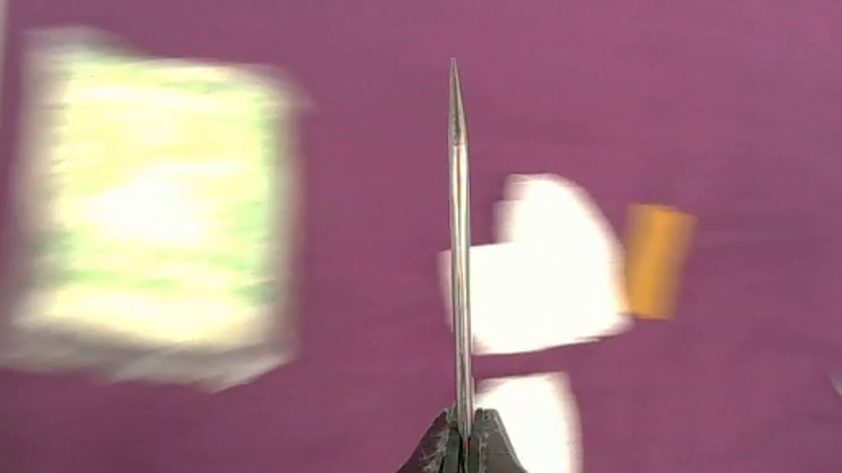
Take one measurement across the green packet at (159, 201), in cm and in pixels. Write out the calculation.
True size ≈ 11.7 cm
Edges: (138, 377), (177, 61)
Apparent size = √((177 − 138)² + (377 − 61)²) = 318 px
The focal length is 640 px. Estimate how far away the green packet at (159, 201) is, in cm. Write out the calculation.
Distance from the camera = focal length × true size / apparent size = 640 × 11.7 / 318 = 23.5 cm
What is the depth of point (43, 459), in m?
0.220
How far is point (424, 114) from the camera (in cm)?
28.8
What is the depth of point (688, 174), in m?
0.334
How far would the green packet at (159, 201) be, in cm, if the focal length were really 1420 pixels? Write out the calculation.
Distance from the camera = focal length × true size / apparent size = 1420 × 11.7 / 318 = 52.2 cm
